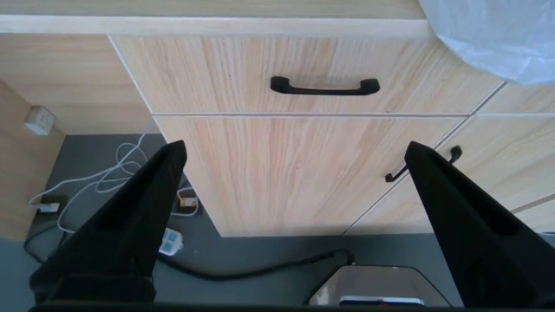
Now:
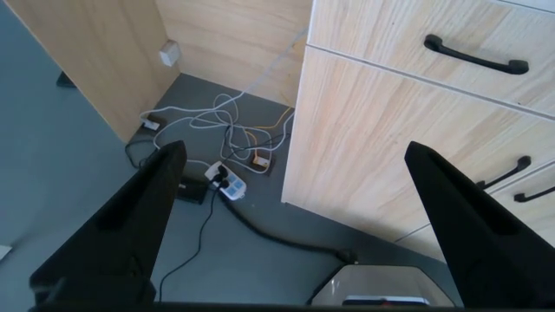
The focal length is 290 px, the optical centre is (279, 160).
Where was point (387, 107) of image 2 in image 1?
[270, 144]
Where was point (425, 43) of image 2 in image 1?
[272, 88]
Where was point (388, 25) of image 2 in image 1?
[225, 79]
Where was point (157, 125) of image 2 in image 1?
[56, 205]
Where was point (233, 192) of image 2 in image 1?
[170, 247]
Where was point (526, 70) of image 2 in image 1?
[378, 88]
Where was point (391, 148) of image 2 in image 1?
[296, 173]
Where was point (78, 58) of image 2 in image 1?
out of view
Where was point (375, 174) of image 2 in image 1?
[295, 195]
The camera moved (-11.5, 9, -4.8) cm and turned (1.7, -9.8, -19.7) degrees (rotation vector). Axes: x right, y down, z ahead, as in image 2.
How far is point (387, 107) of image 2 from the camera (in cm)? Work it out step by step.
Same point in image 1: (270, 144)
Lens distortion: small
With the camera's turn undone = (270, 144) rotated by (-1.7, 9.8, 19.7) degrees = (323, 159)
Disparity in x = 323 - 387 = -64 px
Pixels from centre = 323 - 279 = 44 px
Depth = (focal length * move right - pixels from centre * move ahead) / disparity = (290 * (-11.5) - 44 * (-4.8)) / (-64) = (-3335 - (-211.2)) / (-64) = -3123.8 / (-64) = 48.8 cm
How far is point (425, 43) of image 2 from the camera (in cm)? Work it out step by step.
Same point in image 1: (272, 88)
Lens distortion: small
With the camera's turn undone = (272, 88) rotated by (-1.7, 9.8, 19.7) degrees = (344, 106)
Disparity in x = 344 - 425 = -81 px
Pixels from centre = 344 - 279 = 65 px
Depth = (focal length * move right - pixels from centre * move ahead) / disparity = (290 * (-11.5) - 65 * (-4.8)) / (-81) = (-3335 - (-312)) / (-81) = -3023 / (-81) = 37.3 cm
